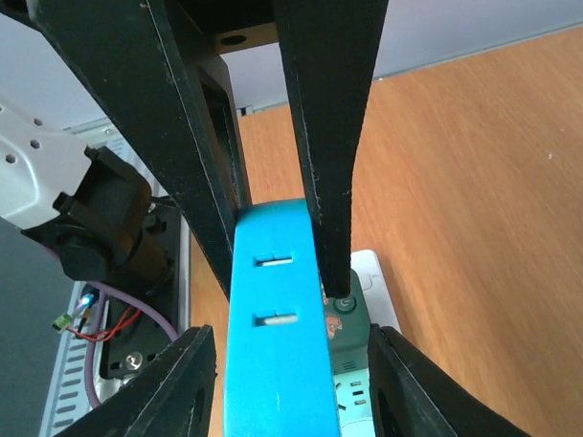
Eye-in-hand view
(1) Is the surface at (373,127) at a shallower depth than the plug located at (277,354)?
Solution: No
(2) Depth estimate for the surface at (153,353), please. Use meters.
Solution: 0.337 meters
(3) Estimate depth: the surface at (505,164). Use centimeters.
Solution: 39.3 centimeters
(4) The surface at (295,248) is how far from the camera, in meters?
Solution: 0.074 meters
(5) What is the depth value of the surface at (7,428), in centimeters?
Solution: 33.1 centimeters
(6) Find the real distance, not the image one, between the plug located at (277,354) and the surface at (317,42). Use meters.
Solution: 0.051 meters
